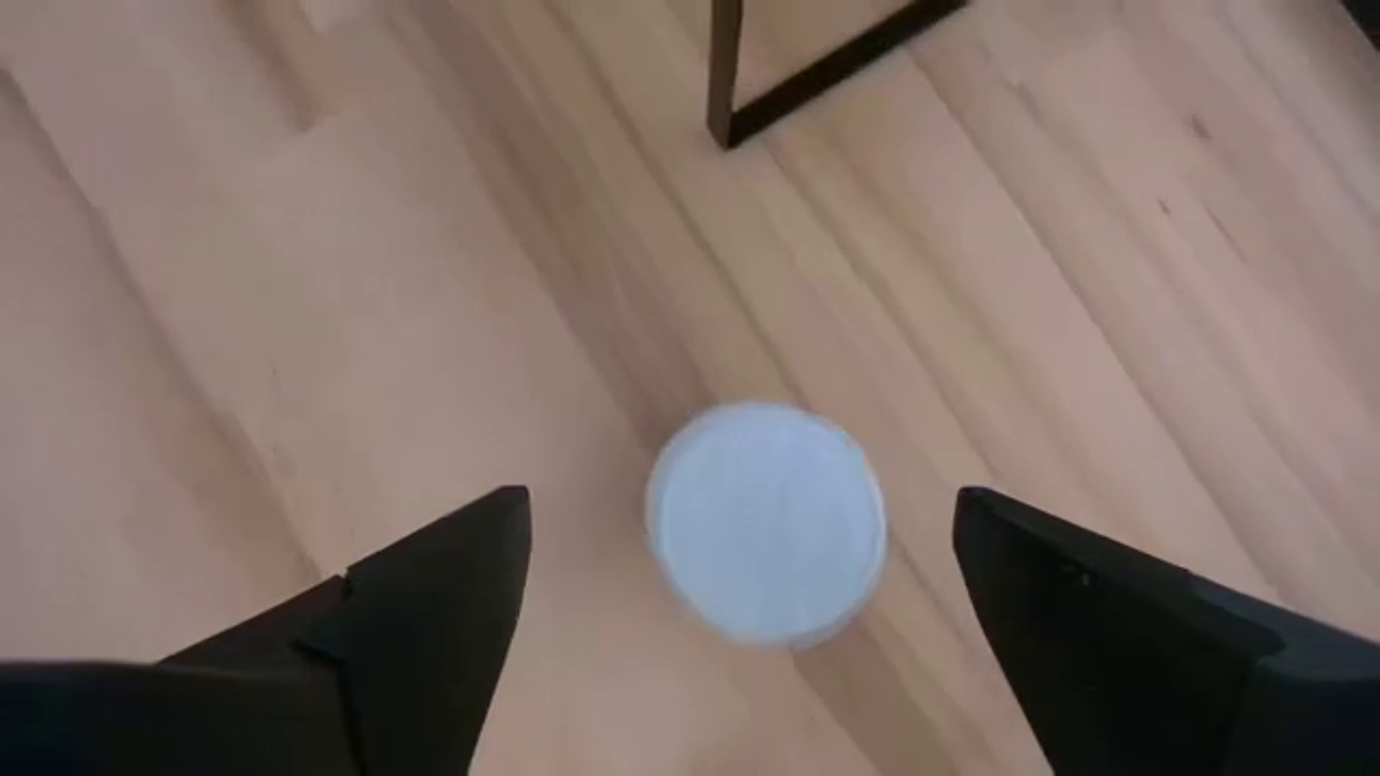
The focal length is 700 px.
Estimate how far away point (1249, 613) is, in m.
0.067
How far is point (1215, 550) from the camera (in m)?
0.222
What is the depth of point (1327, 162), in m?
0.230
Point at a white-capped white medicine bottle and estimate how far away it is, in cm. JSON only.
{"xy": [766, 520], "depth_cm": 12.8}
